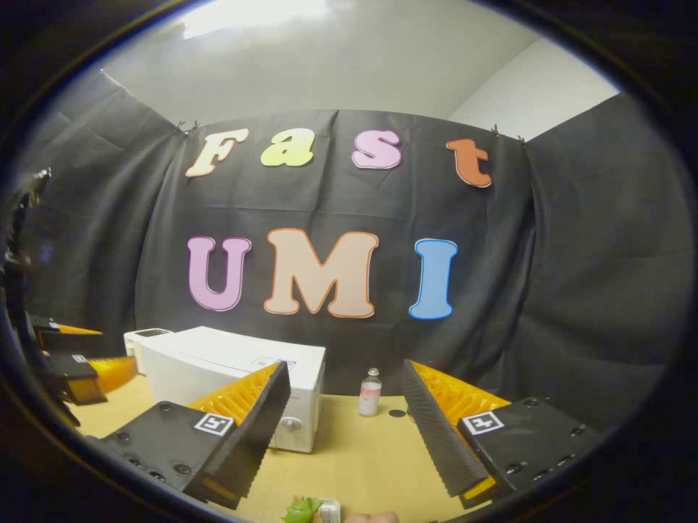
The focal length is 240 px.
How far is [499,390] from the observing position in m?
0.69

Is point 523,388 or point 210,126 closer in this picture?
point 523,388

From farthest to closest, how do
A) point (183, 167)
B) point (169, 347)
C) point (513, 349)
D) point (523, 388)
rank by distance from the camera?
point (183, 167), point (513, 349), point (523, 388), point (169, 347)

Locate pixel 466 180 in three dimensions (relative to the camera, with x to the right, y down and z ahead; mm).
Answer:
(465, -368, 795)

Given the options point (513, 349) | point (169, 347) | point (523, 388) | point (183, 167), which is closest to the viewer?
point (169, 347)

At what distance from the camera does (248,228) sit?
800 mm

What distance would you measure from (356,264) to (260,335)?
45.0 centimetres

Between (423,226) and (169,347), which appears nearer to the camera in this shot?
(169,347)

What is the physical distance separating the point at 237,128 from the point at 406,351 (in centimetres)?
131.5

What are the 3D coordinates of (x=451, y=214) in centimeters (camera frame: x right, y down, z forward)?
(37.9, -19.8, 78.9)

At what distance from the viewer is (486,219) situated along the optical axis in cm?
78.7

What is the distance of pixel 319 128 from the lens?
0.85 metres

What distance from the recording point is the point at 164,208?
2.538 feet

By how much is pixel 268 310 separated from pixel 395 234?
0.53 m

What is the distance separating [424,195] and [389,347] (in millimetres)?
633

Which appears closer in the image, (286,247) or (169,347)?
(169,347)

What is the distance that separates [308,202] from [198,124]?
0.98 meters

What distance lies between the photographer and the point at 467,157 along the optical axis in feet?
2.65

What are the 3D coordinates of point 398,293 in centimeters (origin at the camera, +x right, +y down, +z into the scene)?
(16.8, 12.0, 76.6)

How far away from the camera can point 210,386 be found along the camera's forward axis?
370mm

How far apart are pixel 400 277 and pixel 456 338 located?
0.34 m

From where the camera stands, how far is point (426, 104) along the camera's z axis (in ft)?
5.46

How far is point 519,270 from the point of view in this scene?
74.5cm
